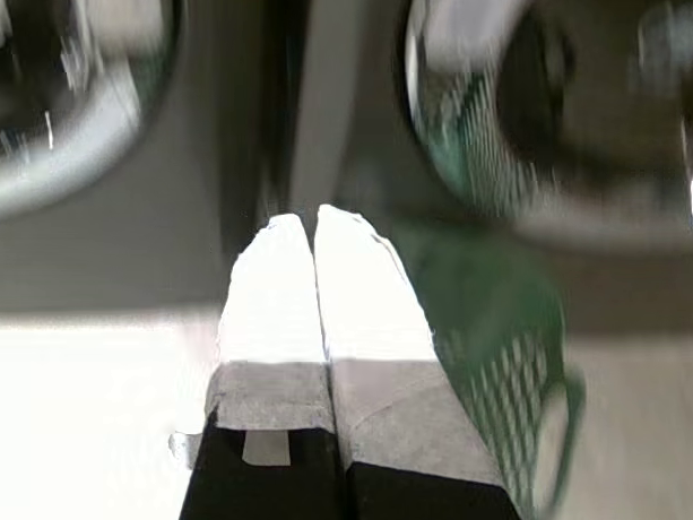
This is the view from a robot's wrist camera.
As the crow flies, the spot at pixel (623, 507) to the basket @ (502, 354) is twenty-eight centimetres.
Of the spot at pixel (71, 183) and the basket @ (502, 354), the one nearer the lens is the spot at pixel (71, 183).
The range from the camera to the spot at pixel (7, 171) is sixty-five centimetres.
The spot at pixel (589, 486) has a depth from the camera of ninety-four centimetres.
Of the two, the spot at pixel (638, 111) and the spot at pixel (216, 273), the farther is the spot at pixel (216, 273).
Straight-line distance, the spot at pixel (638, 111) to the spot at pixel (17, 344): seventy-eight centimetres.
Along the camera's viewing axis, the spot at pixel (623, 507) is ninety-three centimetres out.
